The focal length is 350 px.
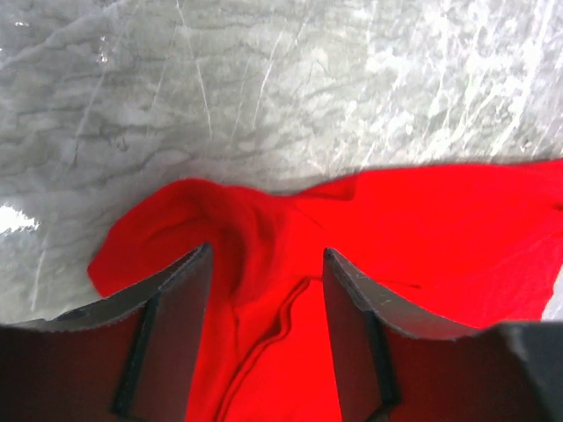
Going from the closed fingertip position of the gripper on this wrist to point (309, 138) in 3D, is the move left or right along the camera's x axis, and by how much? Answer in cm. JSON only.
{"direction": "right", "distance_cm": 2.3}

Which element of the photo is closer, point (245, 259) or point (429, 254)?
point (245, 259)

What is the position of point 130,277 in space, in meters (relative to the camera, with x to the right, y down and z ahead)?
(-0.073, 0.031, 0.167)

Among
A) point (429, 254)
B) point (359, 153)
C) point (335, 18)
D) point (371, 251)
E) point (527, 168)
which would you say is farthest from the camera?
point (527, 168)

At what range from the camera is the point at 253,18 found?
0.526 feet

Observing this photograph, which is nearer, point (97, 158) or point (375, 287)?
point (375, 287)

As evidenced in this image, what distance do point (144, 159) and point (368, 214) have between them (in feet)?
0.496

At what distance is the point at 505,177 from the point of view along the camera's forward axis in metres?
0.317

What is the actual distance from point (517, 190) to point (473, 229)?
6.6 cm

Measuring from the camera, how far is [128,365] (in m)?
0.072

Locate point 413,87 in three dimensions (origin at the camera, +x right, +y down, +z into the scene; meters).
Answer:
(0.089, -0.084, 0.229)

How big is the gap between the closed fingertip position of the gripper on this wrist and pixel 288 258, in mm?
56

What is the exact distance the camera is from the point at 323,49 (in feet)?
0.607

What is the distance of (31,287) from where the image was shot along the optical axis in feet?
0.503

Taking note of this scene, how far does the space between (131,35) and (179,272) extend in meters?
0.100

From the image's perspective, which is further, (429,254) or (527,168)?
(527,168)

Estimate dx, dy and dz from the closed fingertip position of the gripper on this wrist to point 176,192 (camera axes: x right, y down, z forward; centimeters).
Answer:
(-4.4, -2.8, 1.6)

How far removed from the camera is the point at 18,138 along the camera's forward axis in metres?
0.131

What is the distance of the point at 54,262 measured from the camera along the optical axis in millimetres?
154

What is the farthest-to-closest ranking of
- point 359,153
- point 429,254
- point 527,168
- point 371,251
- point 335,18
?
point 527,168 > point 429,254 > point 371,251 > point 359,153 > point 335,18

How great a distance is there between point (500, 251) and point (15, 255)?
430 mm

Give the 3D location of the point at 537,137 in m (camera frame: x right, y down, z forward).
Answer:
(0.259, -0.076, 0.344)

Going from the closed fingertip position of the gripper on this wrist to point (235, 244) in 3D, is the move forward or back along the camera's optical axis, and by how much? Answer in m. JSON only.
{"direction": "forward", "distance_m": 0.039}

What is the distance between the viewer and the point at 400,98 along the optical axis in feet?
0.746

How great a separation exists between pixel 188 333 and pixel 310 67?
0.146 meters

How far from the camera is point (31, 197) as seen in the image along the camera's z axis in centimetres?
14.1

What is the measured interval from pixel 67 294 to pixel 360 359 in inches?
5.72
